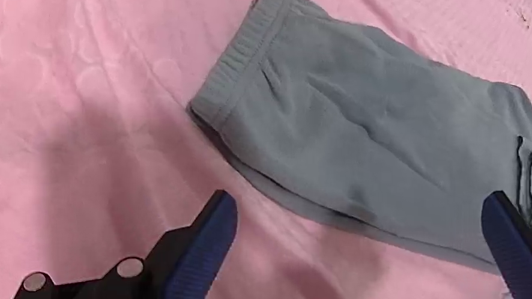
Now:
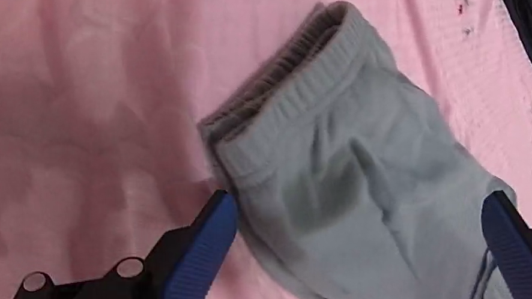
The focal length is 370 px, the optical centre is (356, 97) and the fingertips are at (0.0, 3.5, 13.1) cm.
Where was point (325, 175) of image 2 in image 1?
[295, 110]
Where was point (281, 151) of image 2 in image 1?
[241, 94]
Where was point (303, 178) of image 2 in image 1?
[274, 114]
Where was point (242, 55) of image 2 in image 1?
[204, 52]
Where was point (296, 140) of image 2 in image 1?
[252, 86]
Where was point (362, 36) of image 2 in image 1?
[281, 0]
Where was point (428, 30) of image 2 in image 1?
out of view
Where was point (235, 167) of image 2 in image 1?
[205, 113]
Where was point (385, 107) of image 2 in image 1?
[315, 40]
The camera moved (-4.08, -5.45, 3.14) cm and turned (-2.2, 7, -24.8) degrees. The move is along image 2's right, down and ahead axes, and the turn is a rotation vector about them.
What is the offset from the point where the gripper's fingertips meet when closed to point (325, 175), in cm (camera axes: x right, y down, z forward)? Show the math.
In image 1: (295, 110)
Lens distortion: small
Without the rotation = (295, 110) rotated by (2.2, -7, 24.8) degrees = (252, 59)
Parallax in y = 59 − 175 = -116 px
Pixels from centre = 59 − 97 = -38 px
Depth = (focal length × move down − pixels from centre × move ahead) ÷ parallax = (370 × (-5.45) − (-38) × 3.14) ÷ (-116) = (-2016.5 − (-119.32)) ÷ (-116) = -1897.18 ÷ (-116) = 16.4 cm
Right of the camera = (x − centre x) × depth ÷ focal length = (325 − 356) × 16.4 ÷ 370 = -1.4 cm
Down from the camera = (y − centre y) × depth ÷ focal length = (175 − 97) × 16.4 ÷ 370 = 3.5 cm
From the fingertips = (right, down, depth) − fingertips = (-1.4, 3.5, 16.4) − (0.0, 3.5, 13.1) = (-1.4, 0.0, 3.3) cm
Between the fingers? no
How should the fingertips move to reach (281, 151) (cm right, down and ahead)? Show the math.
In image 1: (241, 94)
Lens distortion: small
Without the rotation = (241, 94) rotated by (2.2, -7, 24.8) degrees = (206, 19)
Parallax in y = 19 − 151 = -132 px
Pixels from centre = 19 − 97 = -78 px
Depth = (focal length × move down − pixels from centre × move ahead) ÷ parallax = (370 × (-5.45) − (-78) × 3.14) ÷ (-132) = (-2016.5 − (-244.92)) ÷ (-132) = -1771.58 ÷ (-132) = 13.4 cm
Right of the camera = (x − centre x) × depth ÷ focal length = (281 − 356) × 13.4 ÷ 370 = -2.7 cm
Down from the camera = (y − centre y) × depth ÷ focal length = (151 − 97) × 13.4 ÷ 370 = 2.0 cm
From the fingertips = (right, down, depth) − fingertips = (-2.7, 2.0, 13.4) − (0.0, 3.5, 13.1) = (-2.7, -1.5, 0.3) cm
Between the fingers? maybe
